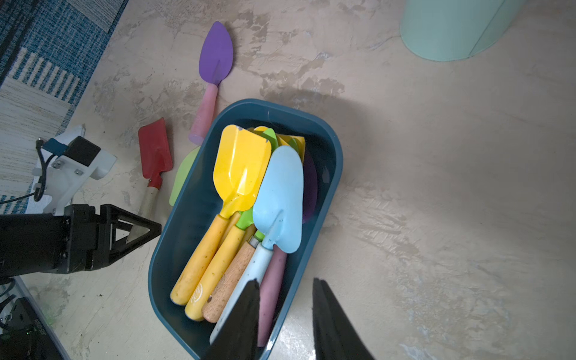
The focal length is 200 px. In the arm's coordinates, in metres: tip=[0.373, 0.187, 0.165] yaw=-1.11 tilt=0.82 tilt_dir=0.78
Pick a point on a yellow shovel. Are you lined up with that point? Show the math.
Yellow shovel: at (244, 150)
Where the gripper would land if lowered vertically: (327, 266)
Error right in the picture ≈ -0.080 m
Error up in the picture ≈ 0.118 m
Picture right, in the arm's axes = (cos(yaw), sin(yaw)) = (cos(-1.11), sin(-1.11)) = (0.445, -0.896)
Picture up, in the arm's axes = (-sin(yaw), cos(yaw)) = (0.896, 0.445)
Move = error right × picture right + error up × picture up = -0.080 × (0.445, -0.896) + 0.118 × (0.896, 0.445) = (0.070, 0.124) m
Goal = tip + move = (0.373, 0.187) + (0.070, 0.124) = (0.443, 0.311) m
Distance to move = √(0.070² + 0.124²) = 0.142 m
Lined up (within 0.02 m)? 0.142 ≥ 0.02, so no
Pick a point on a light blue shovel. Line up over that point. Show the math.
Light blue shovel: at (277, 213)
Where the gripper would land if lowered vertically: (327, 266)
Error right in the picture ≈ -0.042 m
Error up in the picture ≈ 0.051 m
Picture right, in the arm's axes = (cos(yaw), sin(yaw)) = (cos(-1.11), sin(-1.11)) = (0.445, -0.896)
Picture up, in the arm's axes = (-sin(yaw), cos(yaw)) = (0.896, 0.445)
Move = error right × picture right + error up × picture up = -0.042 × (0.445, -0.896) + 0.051 × (0.896, 0.445) = (0.027, 0.060) m
Goal = tip + move = (0.373, 0.187) + (0.027, 0.060) = (0.400, 0.247) m
Distance to move = √(0.027² + 0.060²) = 0.066 m
Already lined up (within 0.02 m)? 0.066 ≥ 0.02, so no
